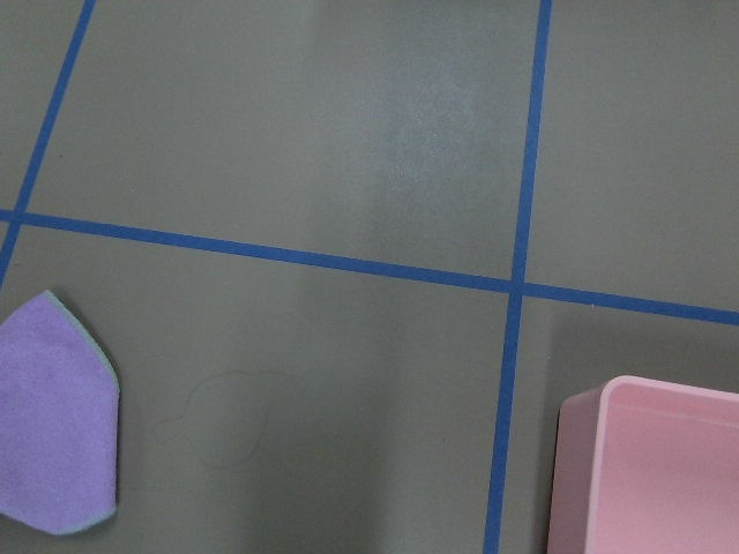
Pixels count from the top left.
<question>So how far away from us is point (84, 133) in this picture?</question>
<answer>In camera coordinates, point (84, 133) has a depth of 45 centimeters.</answer>
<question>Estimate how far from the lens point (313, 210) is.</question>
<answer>The camera depth at point (313, 210) is 42 centimeters.</answer>
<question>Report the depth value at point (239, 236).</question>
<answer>The camera depth at point (239, 236) is 42 centimeters.</answer>
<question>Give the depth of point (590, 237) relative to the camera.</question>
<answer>As far as I can tell, point (590, 237) is 41 centimeters from the camera.</answer>
